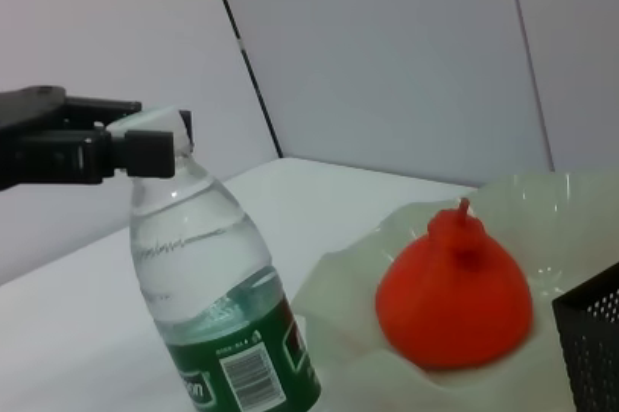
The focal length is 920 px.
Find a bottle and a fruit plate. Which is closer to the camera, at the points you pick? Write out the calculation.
Bottle: at (212, 288), depth ≈ 40.4 cm
Fruit plate: at (566, 227), depth ≈ 53.9 cm
Compare the depths: 40.4 < 53.9
Answer: bottle
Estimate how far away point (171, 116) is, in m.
0.387
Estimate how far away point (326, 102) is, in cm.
85.2
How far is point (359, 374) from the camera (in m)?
0.457
